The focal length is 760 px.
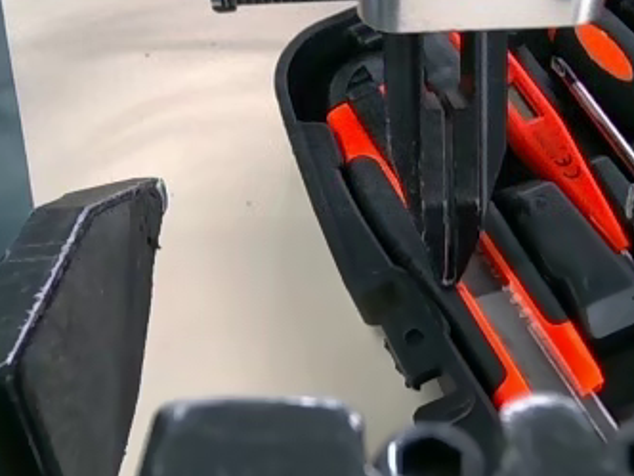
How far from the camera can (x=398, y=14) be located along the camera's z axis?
0.121 meters

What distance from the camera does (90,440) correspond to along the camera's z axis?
0.075 meters

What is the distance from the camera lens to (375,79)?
26.4 centimetres

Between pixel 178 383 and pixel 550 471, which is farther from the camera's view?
pixel 178 383

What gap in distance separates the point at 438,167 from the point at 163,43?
0.172 meters

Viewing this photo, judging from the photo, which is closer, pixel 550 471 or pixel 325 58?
pixel 550 471

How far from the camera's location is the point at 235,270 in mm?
251

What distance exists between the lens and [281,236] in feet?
0.842

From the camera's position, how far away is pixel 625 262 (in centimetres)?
21.4

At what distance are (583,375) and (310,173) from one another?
97 millimetres

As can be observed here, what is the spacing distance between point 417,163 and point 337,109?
77mm

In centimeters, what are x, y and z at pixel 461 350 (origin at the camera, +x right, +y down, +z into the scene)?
(3.9, 3.0, 20.8)

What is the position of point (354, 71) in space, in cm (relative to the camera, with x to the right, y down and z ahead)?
(1.4, -6.0, 26.8)

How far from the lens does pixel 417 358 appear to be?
199mm

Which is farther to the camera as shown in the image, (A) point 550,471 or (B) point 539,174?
(B) point 539,174

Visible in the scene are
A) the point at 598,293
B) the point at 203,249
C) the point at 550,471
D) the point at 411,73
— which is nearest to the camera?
the point at 550,471

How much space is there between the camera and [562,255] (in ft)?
0.710

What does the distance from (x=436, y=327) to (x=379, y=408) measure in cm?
3.5

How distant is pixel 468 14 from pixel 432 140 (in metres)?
0.063

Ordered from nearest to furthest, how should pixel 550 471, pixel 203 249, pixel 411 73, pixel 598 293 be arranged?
1. pixel 550 471
2. pixel 411 73
3. pixel 598 293
4. pixel 203 249

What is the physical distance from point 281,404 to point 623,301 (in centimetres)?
17.8

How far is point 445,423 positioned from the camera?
193mm

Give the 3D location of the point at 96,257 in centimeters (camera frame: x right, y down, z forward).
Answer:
(-2.2, 0.2, 7.8)
